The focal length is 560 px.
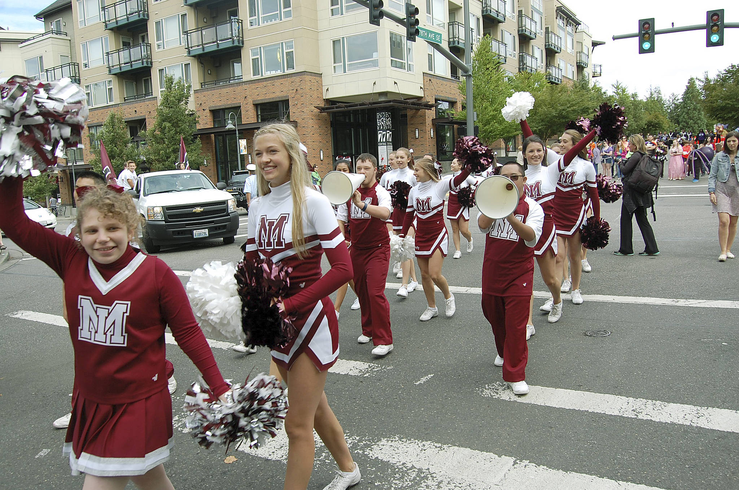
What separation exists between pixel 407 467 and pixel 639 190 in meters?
7.75

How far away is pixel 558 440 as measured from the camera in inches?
138

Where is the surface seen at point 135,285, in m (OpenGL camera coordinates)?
(-0.94, -0.16, -2.26)

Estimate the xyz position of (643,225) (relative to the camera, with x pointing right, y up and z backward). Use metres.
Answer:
(4.61, 0.33, -9.48)

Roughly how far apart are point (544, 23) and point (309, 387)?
63.0 metres

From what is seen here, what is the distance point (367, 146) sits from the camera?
3478 centimetres

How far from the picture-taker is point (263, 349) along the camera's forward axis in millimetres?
5605

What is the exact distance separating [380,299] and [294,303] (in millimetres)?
2951

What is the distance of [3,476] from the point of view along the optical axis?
135 inches

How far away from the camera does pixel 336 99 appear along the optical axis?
32.8 meters

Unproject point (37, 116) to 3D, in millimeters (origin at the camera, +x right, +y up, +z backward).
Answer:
(-1179, 458, -2000)

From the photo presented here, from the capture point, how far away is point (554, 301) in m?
6.09

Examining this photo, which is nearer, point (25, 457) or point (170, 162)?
point (25, 457)

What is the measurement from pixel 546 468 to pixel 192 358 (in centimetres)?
210

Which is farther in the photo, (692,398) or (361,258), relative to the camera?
(361,258)

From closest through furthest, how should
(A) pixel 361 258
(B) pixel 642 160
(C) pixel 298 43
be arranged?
(A) pixel 361 258, (B) pixel 642 160, (C) pixel 298 43

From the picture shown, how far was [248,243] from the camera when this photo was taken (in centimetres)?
296

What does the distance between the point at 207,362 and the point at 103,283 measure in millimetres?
525

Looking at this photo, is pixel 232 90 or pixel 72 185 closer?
pixel 232 90

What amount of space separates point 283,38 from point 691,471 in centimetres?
3257

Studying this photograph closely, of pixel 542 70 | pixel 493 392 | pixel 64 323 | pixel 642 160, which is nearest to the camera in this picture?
pixel 493 392

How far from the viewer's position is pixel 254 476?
3.26 metres

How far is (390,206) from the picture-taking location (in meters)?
5.38
